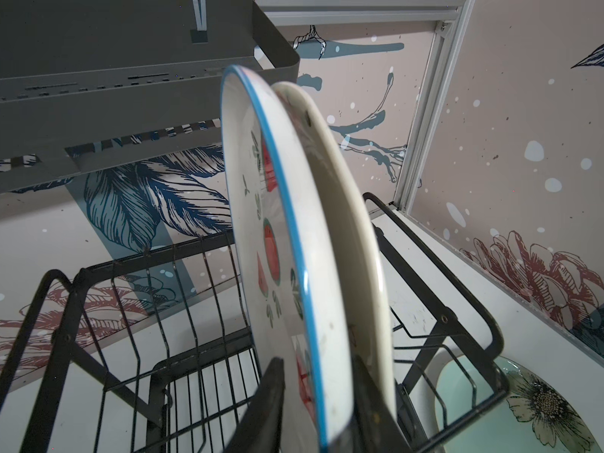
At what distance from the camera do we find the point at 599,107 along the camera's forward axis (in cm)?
33.5

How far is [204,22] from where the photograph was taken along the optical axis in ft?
0.873

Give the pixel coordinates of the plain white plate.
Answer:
[344, 219]

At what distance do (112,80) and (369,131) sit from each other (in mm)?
444

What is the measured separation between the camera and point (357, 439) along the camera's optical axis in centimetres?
6.3

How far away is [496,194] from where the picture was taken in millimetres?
500

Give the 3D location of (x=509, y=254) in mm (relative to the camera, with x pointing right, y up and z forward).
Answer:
(439, -54, 517)

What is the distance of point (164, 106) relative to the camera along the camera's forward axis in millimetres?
193

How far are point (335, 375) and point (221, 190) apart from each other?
42.4 centimetres

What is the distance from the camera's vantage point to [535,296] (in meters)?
0.505

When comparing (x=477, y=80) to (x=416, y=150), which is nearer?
(x=477, y=80)

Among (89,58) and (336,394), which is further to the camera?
(89,58)

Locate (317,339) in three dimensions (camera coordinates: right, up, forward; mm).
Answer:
(4, -25, 61)

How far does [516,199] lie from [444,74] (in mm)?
275

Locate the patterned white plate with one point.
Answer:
(262,219)

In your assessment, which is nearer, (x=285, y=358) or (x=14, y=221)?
(x=285, y=358)

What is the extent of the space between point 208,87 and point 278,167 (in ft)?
0.549

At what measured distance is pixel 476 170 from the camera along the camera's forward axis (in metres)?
0.519

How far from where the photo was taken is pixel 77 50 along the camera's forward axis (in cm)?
23.8
